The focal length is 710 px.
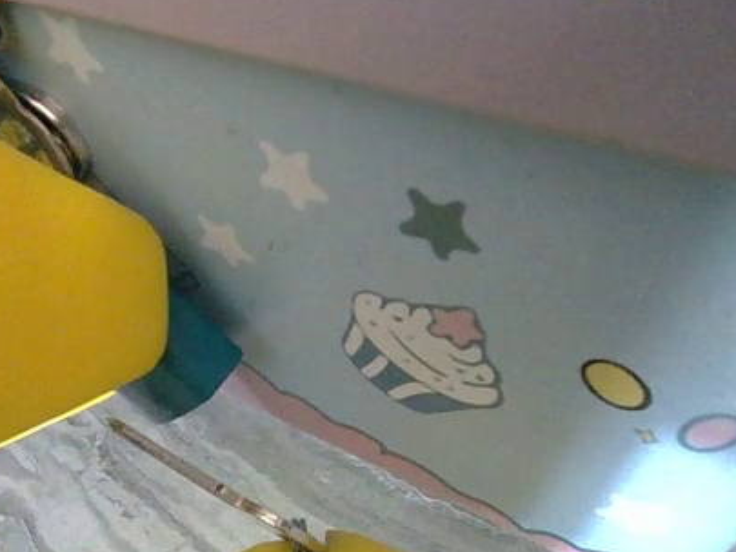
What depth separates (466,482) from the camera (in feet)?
0.277

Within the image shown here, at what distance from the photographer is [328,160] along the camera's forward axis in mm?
60

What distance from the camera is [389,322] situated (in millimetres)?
72

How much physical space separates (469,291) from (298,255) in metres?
0.018

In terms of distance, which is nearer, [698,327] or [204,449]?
[698,327]

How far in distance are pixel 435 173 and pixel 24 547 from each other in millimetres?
152

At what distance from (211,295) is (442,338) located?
0.097ft

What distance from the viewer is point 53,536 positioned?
158mm

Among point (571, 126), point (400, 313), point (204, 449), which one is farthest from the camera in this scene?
point (204, 449)

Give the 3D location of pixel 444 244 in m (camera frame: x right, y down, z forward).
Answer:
(0.006, -0.003, 0.061)

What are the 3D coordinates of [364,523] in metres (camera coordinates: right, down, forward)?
(-0.001, 0.053, 0.148)

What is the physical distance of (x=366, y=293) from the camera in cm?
7.0

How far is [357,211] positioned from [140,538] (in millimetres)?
123

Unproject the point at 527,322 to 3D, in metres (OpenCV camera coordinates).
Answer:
(0.014, 0.004, 0.063)

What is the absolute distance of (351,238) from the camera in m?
0.066

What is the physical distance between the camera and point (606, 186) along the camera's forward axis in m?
0.052

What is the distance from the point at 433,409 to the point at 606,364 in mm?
22

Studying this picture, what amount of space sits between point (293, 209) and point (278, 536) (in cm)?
10.8

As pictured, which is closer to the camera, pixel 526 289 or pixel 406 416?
pixel 526 289

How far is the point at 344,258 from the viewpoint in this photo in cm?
6.8

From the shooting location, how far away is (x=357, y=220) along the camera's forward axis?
0.064m

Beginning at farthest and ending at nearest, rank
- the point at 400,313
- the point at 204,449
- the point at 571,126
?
the point at 204,449
the point at 400,313
the point at 571,126

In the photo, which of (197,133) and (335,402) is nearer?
(197,133)
